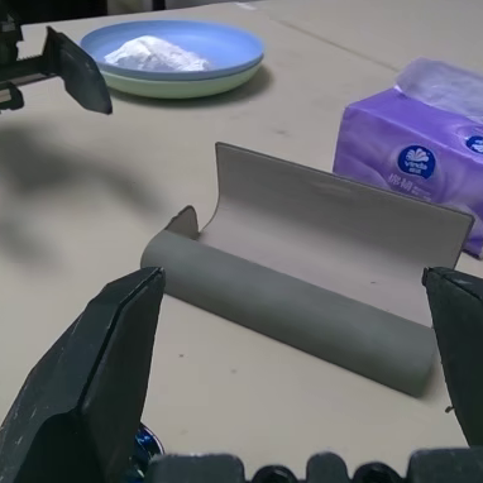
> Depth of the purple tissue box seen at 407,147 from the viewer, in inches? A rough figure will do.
13 in
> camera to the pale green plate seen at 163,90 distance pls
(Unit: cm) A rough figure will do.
46 cm
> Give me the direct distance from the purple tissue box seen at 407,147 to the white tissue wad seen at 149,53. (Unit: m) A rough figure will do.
0.27 m
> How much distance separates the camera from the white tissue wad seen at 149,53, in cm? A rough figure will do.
47 cm
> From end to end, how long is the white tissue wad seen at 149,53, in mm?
82 mm
